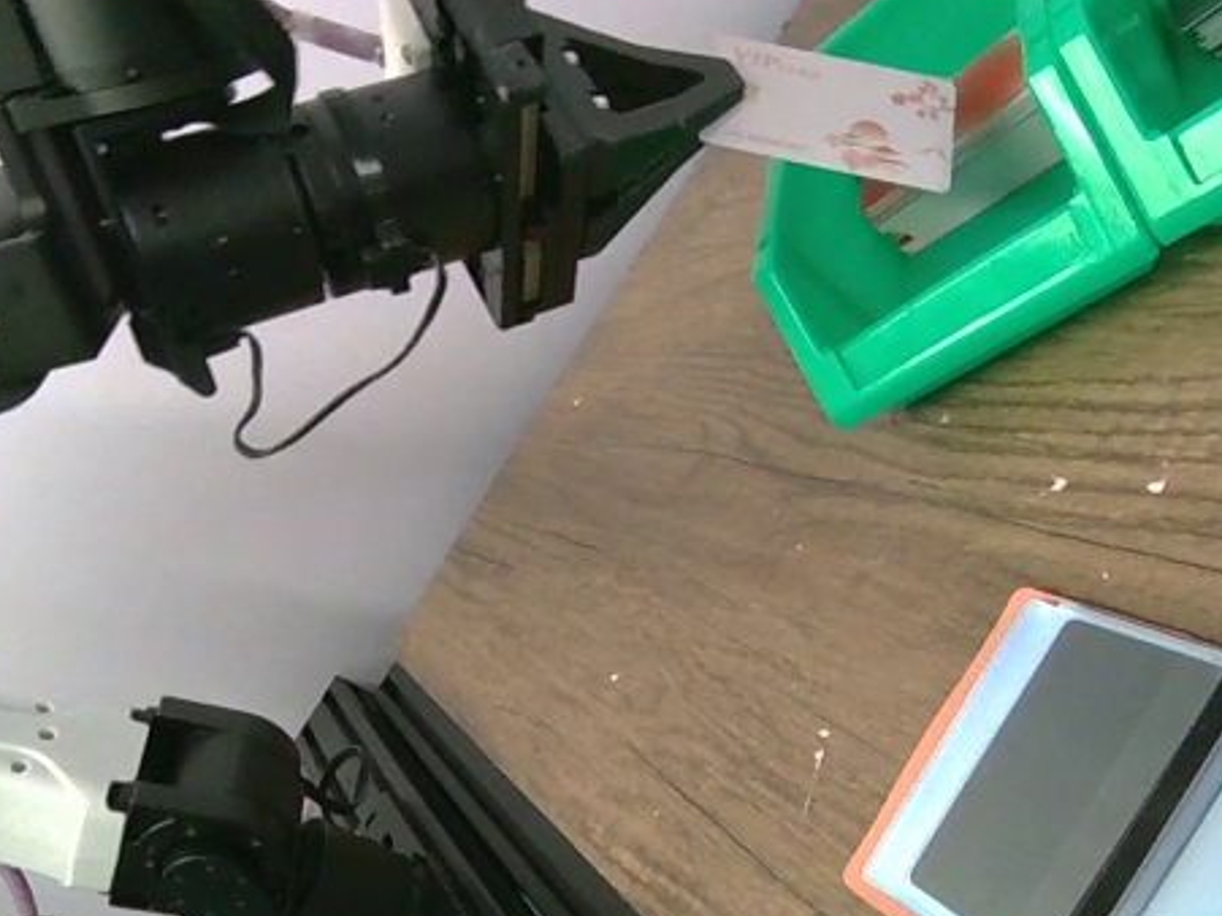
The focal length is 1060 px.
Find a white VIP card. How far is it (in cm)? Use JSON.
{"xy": [873, 120], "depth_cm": 36.1}
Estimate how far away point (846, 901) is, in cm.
31.9
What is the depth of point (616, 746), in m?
0.453
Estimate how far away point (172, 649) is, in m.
0.732
